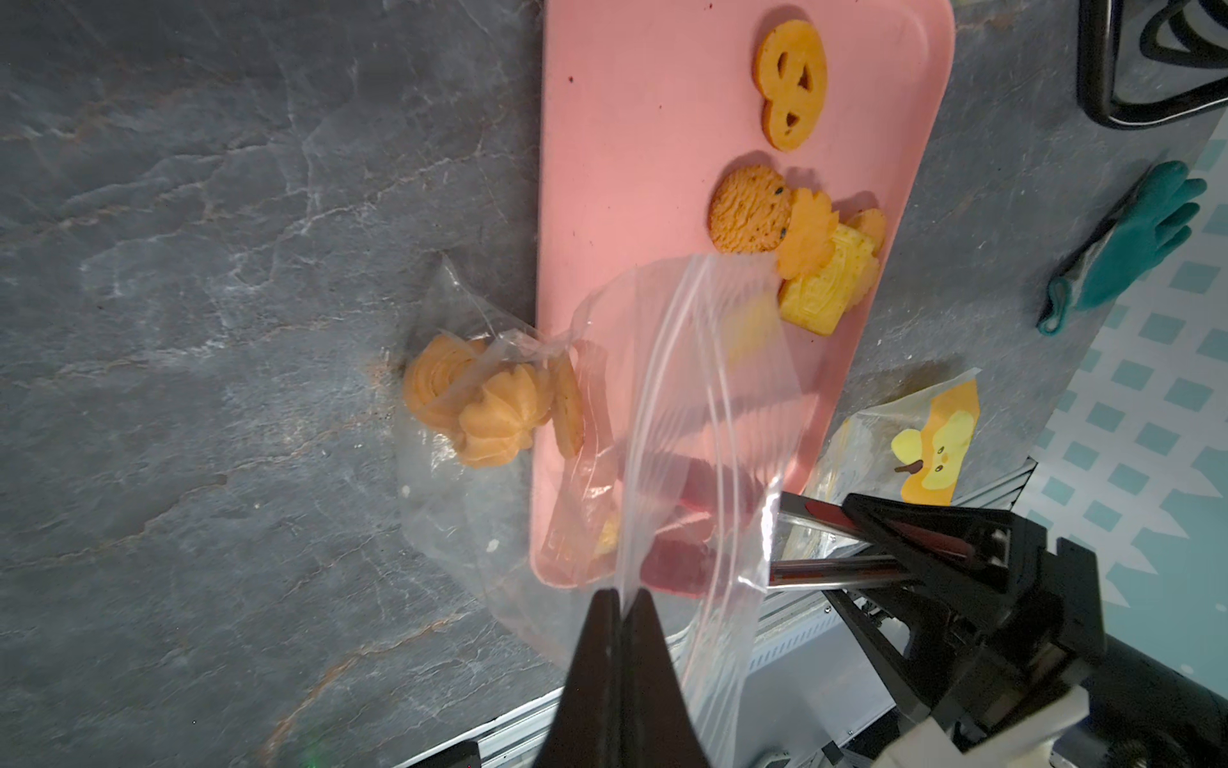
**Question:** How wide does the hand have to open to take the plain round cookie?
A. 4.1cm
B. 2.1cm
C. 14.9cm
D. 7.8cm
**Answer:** A. 4.1cm

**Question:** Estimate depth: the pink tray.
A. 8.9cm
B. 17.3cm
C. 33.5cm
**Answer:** B. 17.3cm

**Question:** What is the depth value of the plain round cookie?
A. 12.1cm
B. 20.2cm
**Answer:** B. 20.2cm

